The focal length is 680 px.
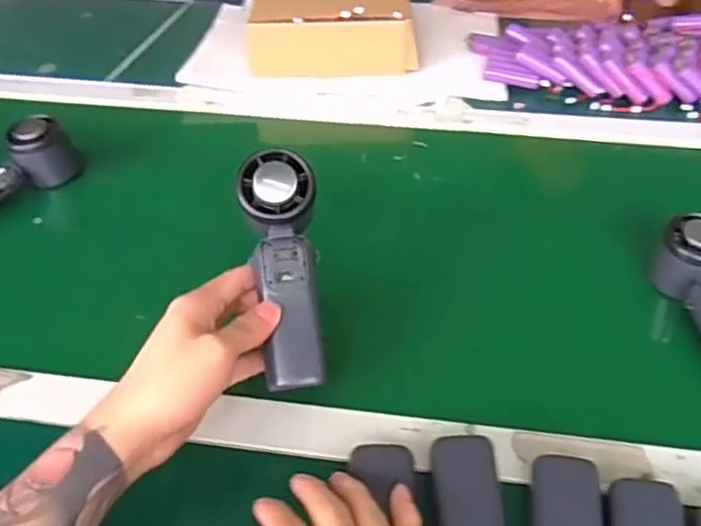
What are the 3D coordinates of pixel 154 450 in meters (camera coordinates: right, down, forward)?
(-0.114, 0.110, 0.409)

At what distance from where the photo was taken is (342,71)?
84.0 cm

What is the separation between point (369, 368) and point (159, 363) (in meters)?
0.319

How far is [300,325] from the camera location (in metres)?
0.474

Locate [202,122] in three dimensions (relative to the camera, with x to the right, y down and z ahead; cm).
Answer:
(-18.0, -17.1, 84.7)

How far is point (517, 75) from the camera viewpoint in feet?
2.661

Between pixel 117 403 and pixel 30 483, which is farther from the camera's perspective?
pixel 117 403

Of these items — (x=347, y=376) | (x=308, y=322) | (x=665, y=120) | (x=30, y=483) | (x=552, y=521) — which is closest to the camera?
(x=30, y=483)

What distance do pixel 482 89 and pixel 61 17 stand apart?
692 mm

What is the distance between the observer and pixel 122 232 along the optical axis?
2.702ft

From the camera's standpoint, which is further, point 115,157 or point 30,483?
point 115,157

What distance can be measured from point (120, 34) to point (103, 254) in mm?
437

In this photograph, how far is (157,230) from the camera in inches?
33.74

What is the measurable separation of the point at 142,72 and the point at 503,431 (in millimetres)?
766

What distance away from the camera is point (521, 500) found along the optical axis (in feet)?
1.373

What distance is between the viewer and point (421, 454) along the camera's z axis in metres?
0.446

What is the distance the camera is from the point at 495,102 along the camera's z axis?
2.616 feet

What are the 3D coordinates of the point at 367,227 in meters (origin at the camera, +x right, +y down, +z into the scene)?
(0.018, -0.037, 0.707)

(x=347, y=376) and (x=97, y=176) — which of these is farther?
(x=97, y=176)

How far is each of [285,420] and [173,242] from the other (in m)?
0.448

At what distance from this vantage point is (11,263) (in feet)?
2.321

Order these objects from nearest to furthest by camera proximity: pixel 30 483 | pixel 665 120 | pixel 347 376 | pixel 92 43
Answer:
1. pixel 30 483
2. pixel 347 376
3. pixel 665 120
4. pixel 92 43

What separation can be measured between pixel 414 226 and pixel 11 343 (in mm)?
447
